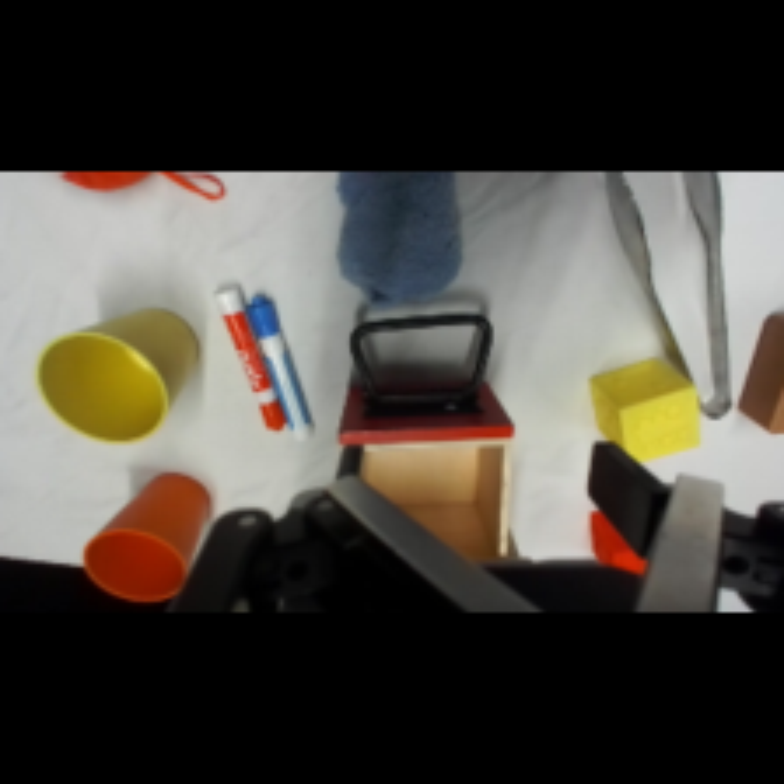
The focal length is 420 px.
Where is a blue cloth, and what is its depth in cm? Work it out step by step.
Location: (400, 229)
Edges: (341, 238), (460, 238)
Apparent size = 460 - 341 = 119 px
Real size ≈ 7.6 cm
Distance from the camera = focal length × real size / apparent size = 420 × 7.6 / 119 = 26.8 cm
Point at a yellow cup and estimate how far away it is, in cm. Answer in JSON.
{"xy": [117, 379], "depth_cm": 32.6}
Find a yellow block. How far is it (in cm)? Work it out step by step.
Location: (649, 411)
Edges: (634, 365), (660, 456)
Apparent size = √((660 - 634)² + (456 - 365)²) = 95 px
Real size ≈ 7.6 cm
Distance from the camera = focal length × real size / apparent size = 420 × 7.6 / 95 = 33.6 cm
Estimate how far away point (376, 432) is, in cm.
28.5
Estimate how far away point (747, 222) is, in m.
0.308
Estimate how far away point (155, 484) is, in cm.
38.3
